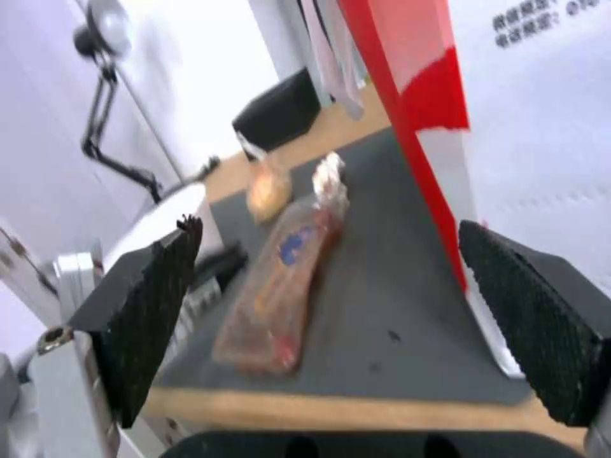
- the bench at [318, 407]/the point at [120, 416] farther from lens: bench at [318, 407]
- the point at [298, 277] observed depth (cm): 33.8
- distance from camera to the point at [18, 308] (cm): 92.3
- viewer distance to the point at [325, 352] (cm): 30.2
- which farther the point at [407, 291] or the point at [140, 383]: point at [407, 291]
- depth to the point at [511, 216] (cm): 16.6
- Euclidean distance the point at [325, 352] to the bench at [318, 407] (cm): 4.3
